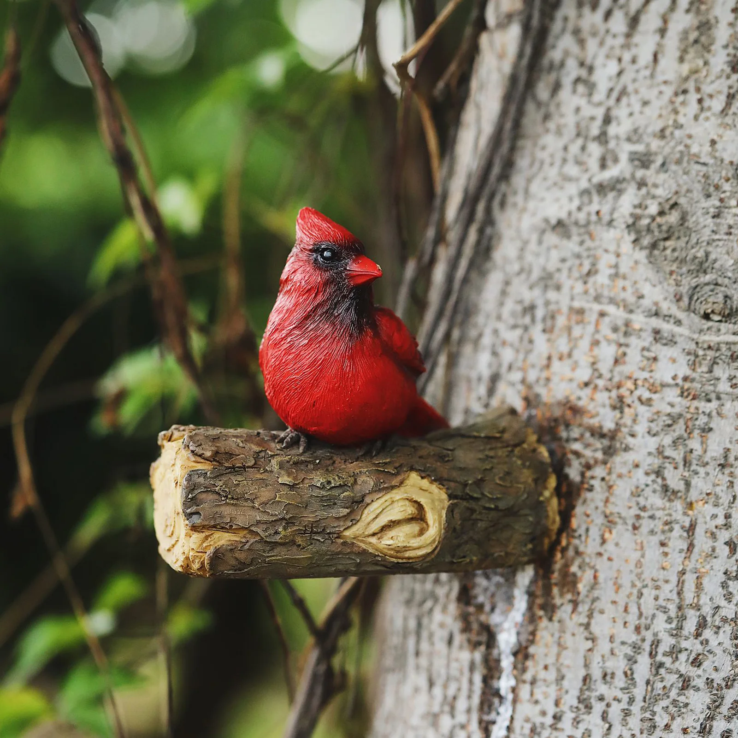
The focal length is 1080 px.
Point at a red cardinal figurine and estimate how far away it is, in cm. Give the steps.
Pixel: (339, 345)
Opposite edges: (301, 209), (369, 439)
Apparent size = √((369 - 301)² + (439 - 209)²) = 240 px
Actual size ≈ 10.1 cm
Distance from the camera = focal length · actual size / apparent size = 1080 · 10.1 / 240 = 45.5 cm
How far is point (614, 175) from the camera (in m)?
0.503
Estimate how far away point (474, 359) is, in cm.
55.3
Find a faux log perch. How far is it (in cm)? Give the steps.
Pixel: (352, 503)
Opposite edges: (154, 506), (556, 497)
Apparent size = √((556 - 154)² + (506 - 497)²) = 402 px
Actual size ≈ 16.4 cm
Distance from the camera = focal length · actual size / apparent size = 1080 · 16.4 / 402 = 44.1 cm
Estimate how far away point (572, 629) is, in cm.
48.5
